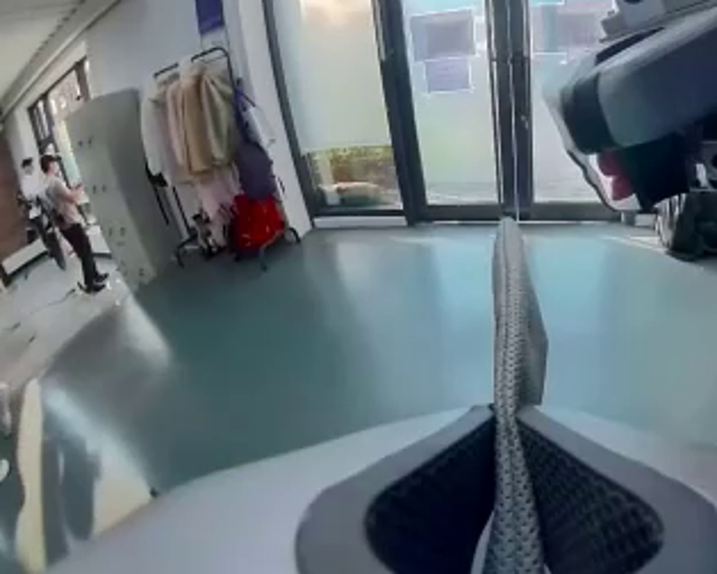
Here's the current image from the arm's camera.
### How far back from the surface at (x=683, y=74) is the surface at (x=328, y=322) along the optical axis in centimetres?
180cm

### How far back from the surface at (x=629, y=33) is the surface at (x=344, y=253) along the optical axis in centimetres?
231cm

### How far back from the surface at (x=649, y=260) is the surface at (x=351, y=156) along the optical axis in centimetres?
108cm

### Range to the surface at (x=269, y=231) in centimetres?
253cm

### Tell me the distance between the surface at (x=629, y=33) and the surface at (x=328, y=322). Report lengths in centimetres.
180cm

